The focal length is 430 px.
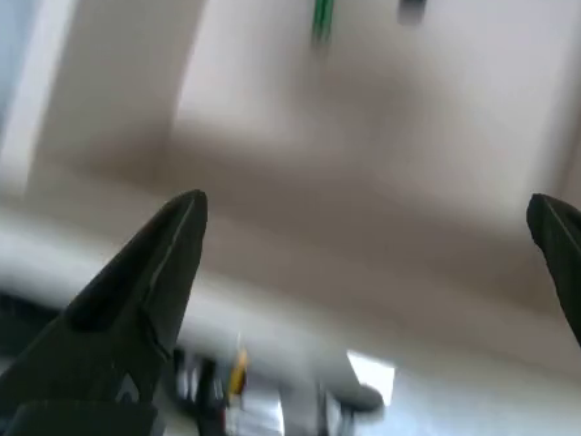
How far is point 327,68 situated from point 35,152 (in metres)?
0.233

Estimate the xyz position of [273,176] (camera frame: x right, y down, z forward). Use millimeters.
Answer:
(-14, -37, 393)

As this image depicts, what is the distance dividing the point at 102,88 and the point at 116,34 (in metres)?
0.037

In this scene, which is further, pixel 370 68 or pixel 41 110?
pixel 370 68

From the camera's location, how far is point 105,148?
1.067ft

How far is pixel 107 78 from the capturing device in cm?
30.5

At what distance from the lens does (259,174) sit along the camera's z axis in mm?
394

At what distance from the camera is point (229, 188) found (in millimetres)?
397

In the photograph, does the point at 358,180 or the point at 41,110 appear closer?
the point at 41,110

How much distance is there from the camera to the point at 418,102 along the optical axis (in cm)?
36.2

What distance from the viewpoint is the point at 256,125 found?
39.2 centimetres

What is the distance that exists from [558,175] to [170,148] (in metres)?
0.344

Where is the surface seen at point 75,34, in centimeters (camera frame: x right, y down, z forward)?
(-12.6, -10.9, 26.6)

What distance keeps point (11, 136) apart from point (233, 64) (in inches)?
7.43

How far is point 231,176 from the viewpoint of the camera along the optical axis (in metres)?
0.397

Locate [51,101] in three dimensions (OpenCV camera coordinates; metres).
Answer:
(-0.140, -0.069, 0.267)

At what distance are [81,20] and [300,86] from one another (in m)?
0.176

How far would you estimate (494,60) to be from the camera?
33.8cm

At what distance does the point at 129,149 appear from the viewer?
35.5 cm

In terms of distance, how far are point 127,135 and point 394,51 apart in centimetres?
23.4
